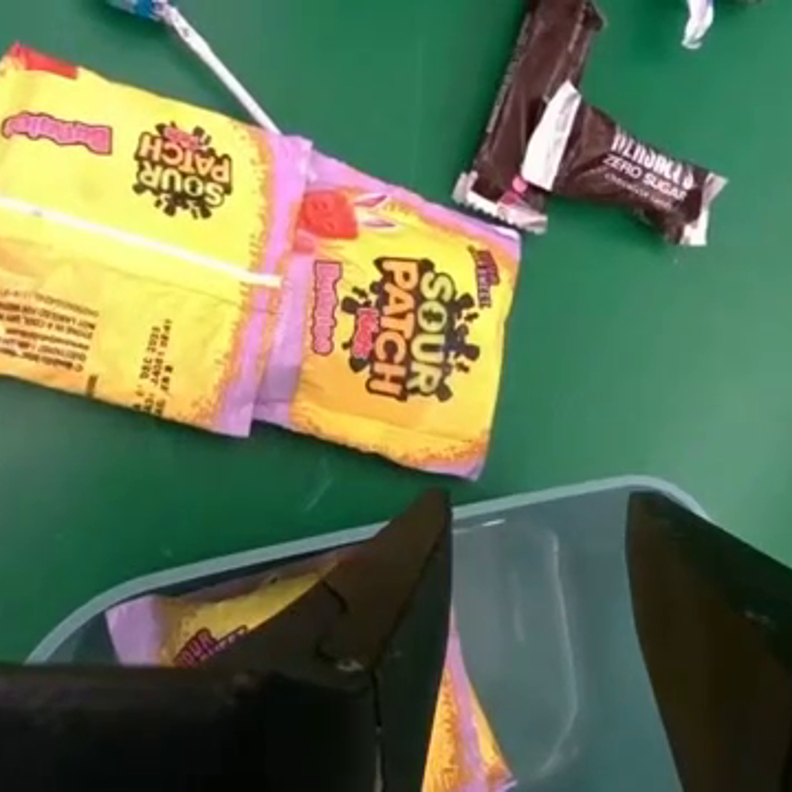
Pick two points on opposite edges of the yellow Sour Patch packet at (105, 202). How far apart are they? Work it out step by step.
Actual span ≈ 7.5 cm
Endpoints: (60, 388), (133, 89)
Span in pixels = √((133 − 60)² + (388 − 89)²) = 308 px
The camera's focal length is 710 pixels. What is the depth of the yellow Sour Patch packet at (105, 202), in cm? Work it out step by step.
Depth = focal length × actual span / span in pixels = 710 × 7.5 / 308 = 17.3 cm
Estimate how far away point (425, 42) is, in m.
0.22
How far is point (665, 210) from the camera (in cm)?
23.4
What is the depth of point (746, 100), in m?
0.27
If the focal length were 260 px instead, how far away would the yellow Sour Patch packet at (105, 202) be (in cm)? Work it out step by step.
Depth = focal length × actual span / span in pixels = 260 × 7.5 / 308 = 6.3 cm
